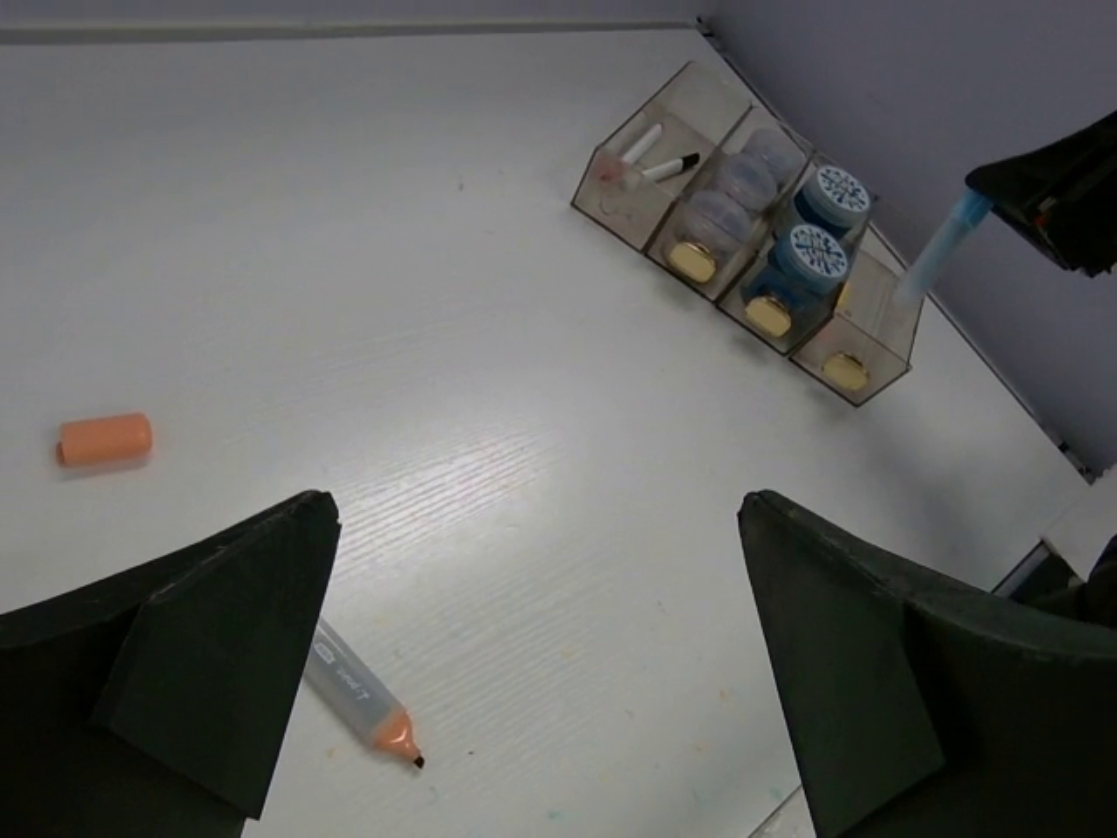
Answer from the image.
Check whether the tiny orange stub at pixel (110, 437) measures more than 0.39in from side to side.
(a) No
(b) Yes
(b)

How far does the tiny orange stub at pixel (110, 437) lie from the point of view of this shot?
(a) 27.2in
(b) 14.0in
(b)

